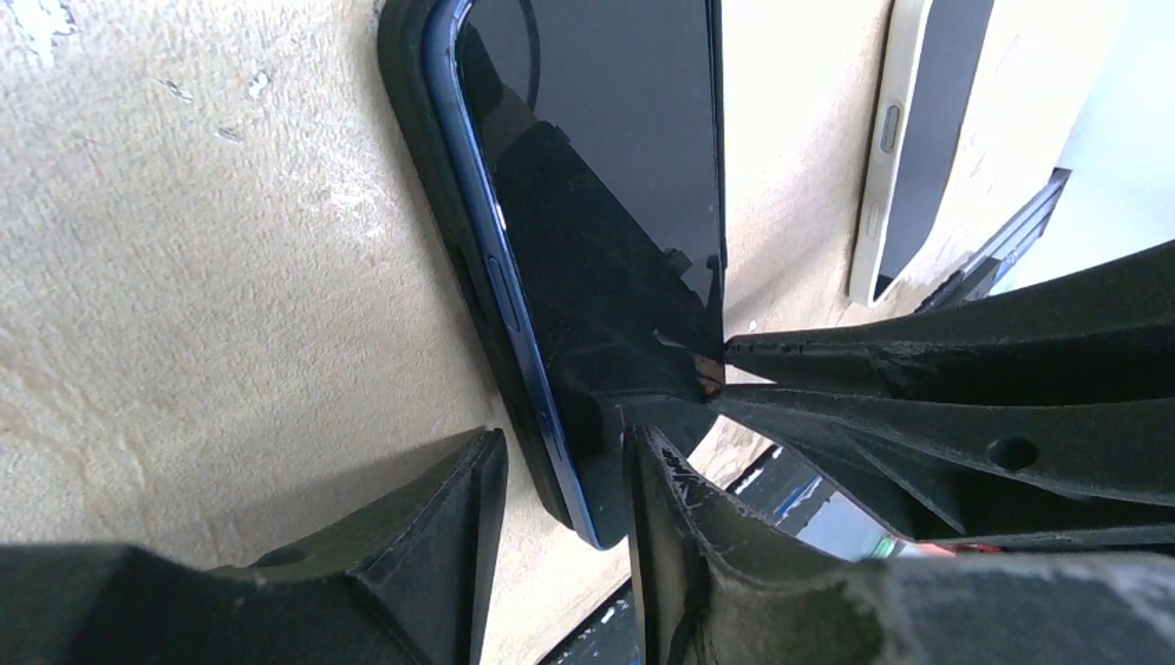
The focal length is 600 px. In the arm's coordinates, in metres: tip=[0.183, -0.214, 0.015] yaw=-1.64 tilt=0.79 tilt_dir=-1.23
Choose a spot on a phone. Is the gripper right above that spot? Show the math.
Phone: at (935, 27)
Spot straight below the gripper: (565, 438)
Gap right in the image ≈ 0.175 m
Gap up in the image ≈ 0.085 m
Image right, in the arm's axes = (cos(yaw), sin(yaw)) = (cos(-1.64), sin(-1.64)) = (-0.069, -0.998)
Image up, in the arm's axes = (-sin(yaw), cos(yaw)) = (0.998, -0.069)
Move = gap right × image right + gap up × image up = 0.175 × (-0.069, -0.998) + 0.085 × (0.998, -0.069) = (0.073, -0.181) m
Target = tip + move = (0.183, -0.214) + (0.073, -0.181) = (0.256, -0.395) m
Distance to move = √(0.073² + (-0.181)²) = 0.195 m
Lined up (within 0.02 m)? 0.195 ≥ 0.02, so no
